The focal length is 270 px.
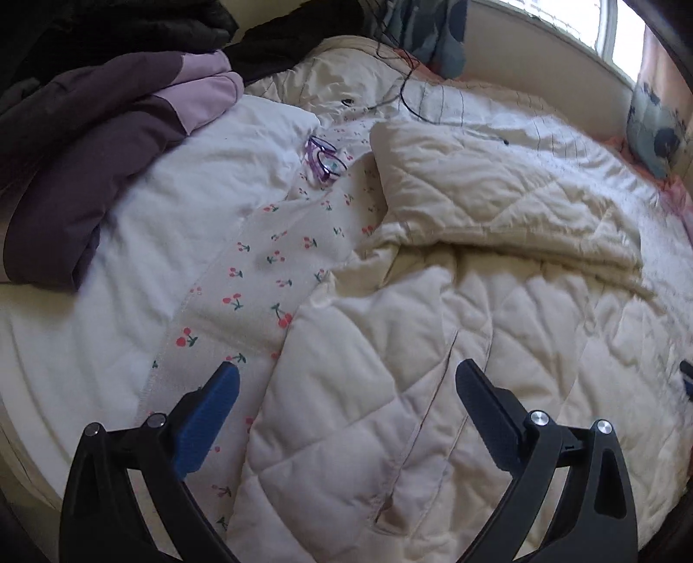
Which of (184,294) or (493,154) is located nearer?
(184,294)

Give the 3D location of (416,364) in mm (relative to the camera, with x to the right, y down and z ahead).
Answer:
(43, 46, 159)

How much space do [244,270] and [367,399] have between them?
5.63 inches

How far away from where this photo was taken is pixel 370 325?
163 millimetres

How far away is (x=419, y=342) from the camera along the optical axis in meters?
0.169

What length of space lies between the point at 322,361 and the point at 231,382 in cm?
6.1

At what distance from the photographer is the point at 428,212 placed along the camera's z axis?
0.216 metres

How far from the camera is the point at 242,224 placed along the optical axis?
0.238m

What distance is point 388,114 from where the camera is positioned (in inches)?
19.54

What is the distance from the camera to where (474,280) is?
0.671 ft

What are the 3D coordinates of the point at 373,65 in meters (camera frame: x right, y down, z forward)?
(0.069, -0.594, 0.515)

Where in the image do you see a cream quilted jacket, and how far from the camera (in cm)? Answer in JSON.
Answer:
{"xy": [433, 329], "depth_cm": 18.0}

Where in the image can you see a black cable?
[403, 95]

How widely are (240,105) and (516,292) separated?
41.5 cm

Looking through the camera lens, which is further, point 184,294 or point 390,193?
point 390,193

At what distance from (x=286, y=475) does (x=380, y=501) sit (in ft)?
0.168

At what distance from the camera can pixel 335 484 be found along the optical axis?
0.359 feet

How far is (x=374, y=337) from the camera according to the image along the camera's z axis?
15.9cm

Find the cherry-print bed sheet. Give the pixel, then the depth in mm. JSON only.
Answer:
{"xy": [269, 260], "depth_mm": 217}

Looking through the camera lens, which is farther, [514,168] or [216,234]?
[514,168]
